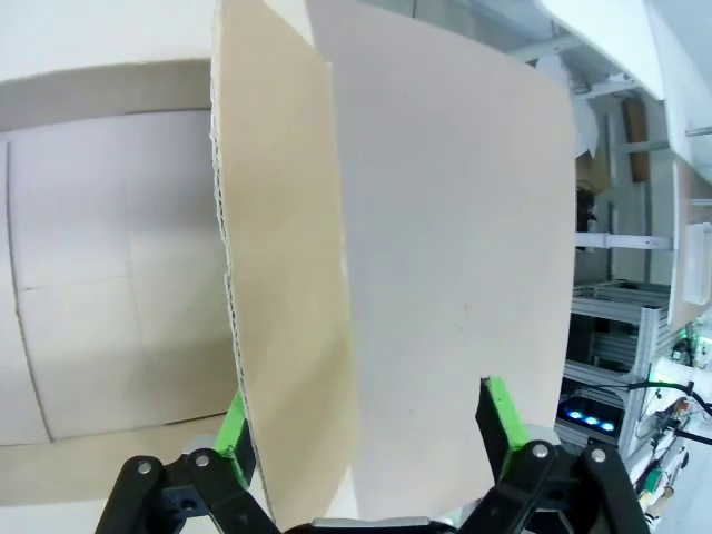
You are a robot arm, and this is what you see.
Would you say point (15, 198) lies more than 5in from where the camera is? yes
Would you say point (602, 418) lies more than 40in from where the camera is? yes
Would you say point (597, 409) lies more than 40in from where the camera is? yes
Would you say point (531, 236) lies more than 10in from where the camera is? yes
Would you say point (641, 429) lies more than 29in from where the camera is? yes
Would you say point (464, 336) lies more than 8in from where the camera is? yes
